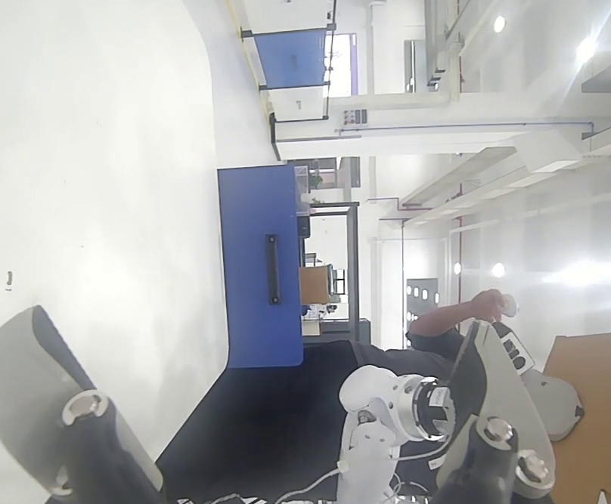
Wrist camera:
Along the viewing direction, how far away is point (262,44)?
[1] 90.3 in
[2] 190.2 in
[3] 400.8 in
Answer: 2
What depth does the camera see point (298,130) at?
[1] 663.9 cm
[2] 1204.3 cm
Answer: 1
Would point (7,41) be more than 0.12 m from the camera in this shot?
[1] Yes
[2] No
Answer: 1
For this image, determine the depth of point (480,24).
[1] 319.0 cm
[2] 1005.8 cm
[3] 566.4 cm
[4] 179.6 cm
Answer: 3
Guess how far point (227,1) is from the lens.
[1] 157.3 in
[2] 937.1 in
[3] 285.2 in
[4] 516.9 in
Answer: 1
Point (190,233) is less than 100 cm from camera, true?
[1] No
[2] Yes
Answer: 2
